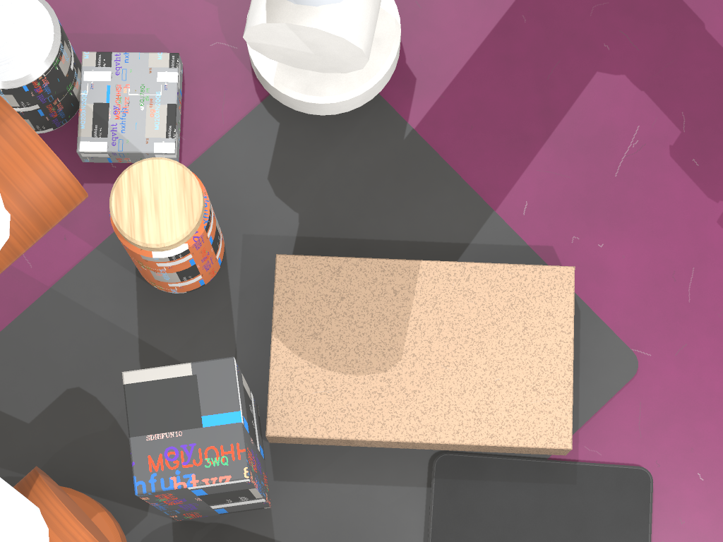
dist point (367, 86) to the box located at (129, 106) (centimeters) ... 17.4
the jar located at (166, 224) observed depth (centimeters) ... 105.5
depth of the box located at (129, 106) (centimeters) ... 119.1
point (289, 152) observed depth (centimeters) ... 121.0
the jar located at (166, 224) ↔ point (289, 152) distance (centimeters) ... 18.0
depth reading for point (107, 71) (centimeters) ... 119.7
point (510, 291) depth estimate (centimeters) ... 114.6
point (381, 8) depth estimate (centimeters) ... 119.7
